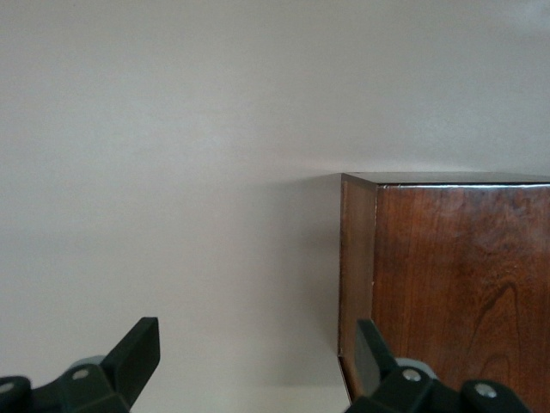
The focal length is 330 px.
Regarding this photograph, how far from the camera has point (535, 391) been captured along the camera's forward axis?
0.402m

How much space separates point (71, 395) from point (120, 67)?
57.6 centimetres

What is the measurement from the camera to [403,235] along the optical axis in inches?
14.66

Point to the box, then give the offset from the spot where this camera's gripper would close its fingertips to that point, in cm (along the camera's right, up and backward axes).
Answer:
(455,285), offset (21.5, -2.4, -21.6)

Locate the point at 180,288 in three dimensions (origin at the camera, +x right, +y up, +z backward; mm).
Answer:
(-177, -143, -608)

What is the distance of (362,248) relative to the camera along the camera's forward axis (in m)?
0.429

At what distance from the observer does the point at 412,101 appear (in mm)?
553

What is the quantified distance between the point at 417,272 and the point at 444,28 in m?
0.412

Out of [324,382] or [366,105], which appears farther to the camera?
[324,382]

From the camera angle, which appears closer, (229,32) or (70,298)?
(229,32)

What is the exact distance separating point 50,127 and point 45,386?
59.0 cm

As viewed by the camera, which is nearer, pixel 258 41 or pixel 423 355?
pixel 423 355

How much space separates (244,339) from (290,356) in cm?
9.4

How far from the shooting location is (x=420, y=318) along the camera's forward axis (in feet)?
1.272

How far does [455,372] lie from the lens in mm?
398

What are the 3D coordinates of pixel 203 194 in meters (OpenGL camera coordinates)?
(-0.130, 0.028, -0.580)

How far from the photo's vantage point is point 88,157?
1.879 feet

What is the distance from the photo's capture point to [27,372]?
63.6cm
